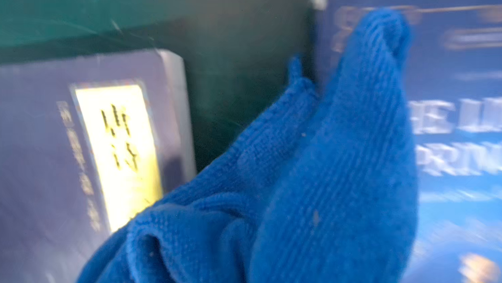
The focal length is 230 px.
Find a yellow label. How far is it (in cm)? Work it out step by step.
Pixel: (114, 110)
Endpoints: (94, 160), (154, 144)
Size in the image = √((154 - 94)² + (160 - 144)²) = 62 px
True size ≈ 2.9 cm
Depth = focal length × true size / size in the image = 230 × 2.9 / 62 = 10.8 cm
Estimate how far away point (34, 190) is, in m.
0.110
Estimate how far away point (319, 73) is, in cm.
10.1
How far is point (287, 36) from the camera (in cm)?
10.7
